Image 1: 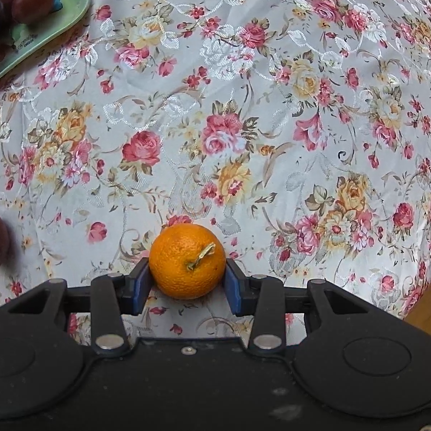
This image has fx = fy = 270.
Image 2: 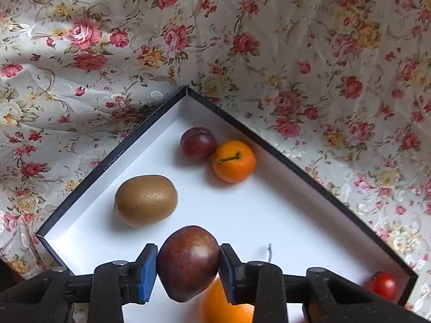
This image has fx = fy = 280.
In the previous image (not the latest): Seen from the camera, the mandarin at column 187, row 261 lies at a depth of 119 mm.
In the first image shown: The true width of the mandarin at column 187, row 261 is 37 mm.
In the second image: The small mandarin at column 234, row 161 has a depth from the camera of 258 mm.
